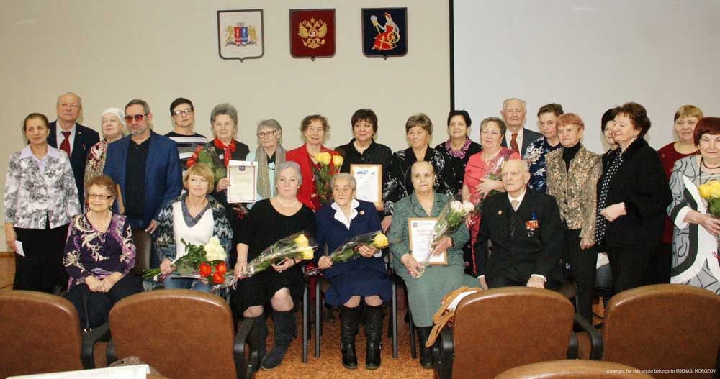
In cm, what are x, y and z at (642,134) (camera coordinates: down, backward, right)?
(-38, -357, 194)

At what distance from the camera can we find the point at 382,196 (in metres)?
4.45

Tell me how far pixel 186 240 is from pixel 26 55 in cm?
523

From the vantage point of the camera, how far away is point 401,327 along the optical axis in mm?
4609

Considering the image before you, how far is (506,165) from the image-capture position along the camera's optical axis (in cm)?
364

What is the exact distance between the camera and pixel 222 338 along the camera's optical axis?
2379 millimetres

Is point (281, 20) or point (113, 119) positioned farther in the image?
point (281, 20)

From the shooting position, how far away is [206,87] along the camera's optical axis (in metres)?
7.05

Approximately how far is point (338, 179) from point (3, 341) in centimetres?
228

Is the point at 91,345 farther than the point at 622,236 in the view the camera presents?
No

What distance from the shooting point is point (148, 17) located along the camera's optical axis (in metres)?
6.97

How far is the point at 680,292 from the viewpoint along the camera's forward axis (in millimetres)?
2211

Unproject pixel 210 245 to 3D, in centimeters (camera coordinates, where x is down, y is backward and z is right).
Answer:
(38, -348, -100)

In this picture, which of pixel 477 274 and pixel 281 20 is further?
pixel 281 20

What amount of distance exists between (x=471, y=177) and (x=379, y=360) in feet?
5.30

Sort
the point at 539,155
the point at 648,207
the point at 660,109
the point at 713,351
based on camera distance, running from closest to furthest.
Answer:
the point at 713,351
the point at 648,207
the point at 539,155
the point at 660,109

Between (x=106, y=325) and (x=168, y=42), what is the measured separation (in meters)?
5.22

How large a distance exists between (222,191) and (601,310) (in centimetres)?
375

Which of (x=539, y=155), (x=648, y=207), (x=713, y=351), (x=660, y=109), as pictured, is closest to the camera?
(x=713, y=351)

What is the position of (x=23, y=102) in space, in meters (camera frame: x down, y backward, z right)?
(-1.22, -7.27, -4.71)

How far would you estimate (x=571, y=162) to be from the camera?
3.92 meters

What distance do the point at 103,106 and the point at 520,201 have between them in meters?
6.00

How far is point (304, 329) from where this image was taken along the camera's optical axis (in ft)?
12.6
